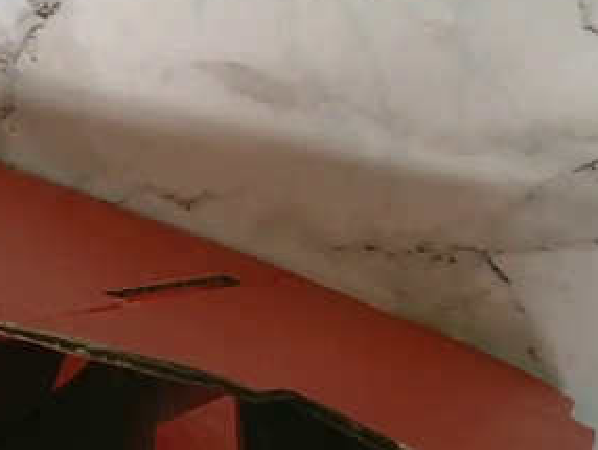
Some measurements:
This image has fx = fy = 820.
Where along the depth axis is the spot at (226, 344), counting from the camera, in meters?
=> 0.104
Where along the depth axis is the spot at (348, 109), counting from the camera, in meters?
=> 0.132
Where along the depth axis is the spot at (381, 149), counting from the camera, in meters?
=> 0.132
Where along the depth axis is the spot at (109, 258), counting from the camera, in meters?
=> 0.126
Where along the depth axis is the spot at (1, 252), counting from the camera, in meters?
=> 0.113
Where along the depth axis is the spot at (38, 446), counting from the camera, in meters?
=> 0.085
